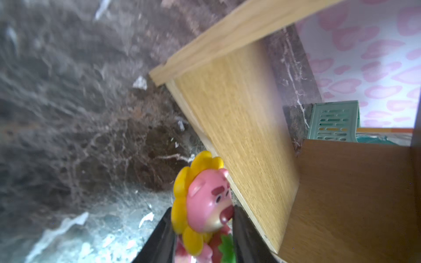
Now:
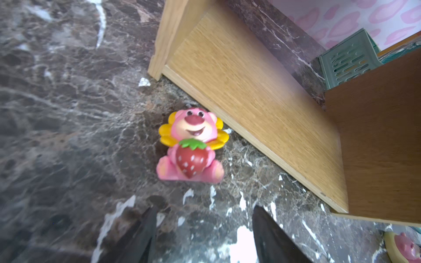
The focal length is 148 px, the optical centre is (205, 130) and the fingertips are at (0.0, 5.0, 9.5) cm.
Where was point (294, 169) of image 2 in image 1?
[252, 213]
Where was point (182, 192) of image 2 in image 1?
[142, 215]
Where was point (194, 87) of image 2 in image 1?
[193, 114]
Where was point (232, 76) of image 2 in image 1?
[235, 109]
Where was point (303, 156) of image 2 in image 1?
[264, 201]
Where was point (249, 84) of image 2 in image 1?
[247, 121]
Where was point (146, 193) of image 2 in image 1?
[102, 212]
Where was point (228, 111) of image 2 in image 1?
[217, 148]
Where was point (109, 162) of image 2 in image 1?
[67, 170]
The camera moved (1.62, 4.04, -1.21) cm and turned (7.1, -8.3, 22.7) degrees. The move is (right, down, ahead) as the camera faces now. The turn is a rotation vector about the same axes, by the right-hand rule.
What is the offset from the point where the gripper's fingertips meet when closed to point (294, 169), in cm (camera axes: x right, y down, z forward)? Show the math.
In image 1: (252, 213)
Lens distortion: small, but non-square pixels can throw off triangulation
Estimated depth ≈ 17.7 cm
Right of the camera ≈ 10.7 cm
Down from the camera ≈ 4.4 cm
Offset = (right, down, depth) - fingertips = (10.7, 4.4, 17.7) - (0.0, 5.0, 9.5) = (10.7, -0.6, 8.2) cm
Between the fingers? no
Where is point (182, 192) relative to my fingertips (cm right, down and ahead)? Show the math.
In image 1: (142, 215)
Lens distortion: small
Corrected for the turn = (142, 215) rotated by (-7.1, 8.3, -22.7) degrees = (204, 253)
Parallax in y = 253 - 192 = 61 px
Pixels from centre = 253 - 130 = 123 px
Depth = (focal length * move down - pixels from centre * move ahead) / parallax = (148 * 4.04 - 123 * (-1.21)) / 61 = (597.92 - (-148.83)) / 61 = 746.75 / 61 = 12.2 cm
Right of the camera ≈ -1.9 cm
Down from the camera ≈ 4.7 cm
Offset = (right, down, depth) - fingertips = (-1.9, 4.7, 12.2) - (0.0, 5.0, 9.5) = (-1.9, -0.3, 2.7) cm
Between the fingers? no
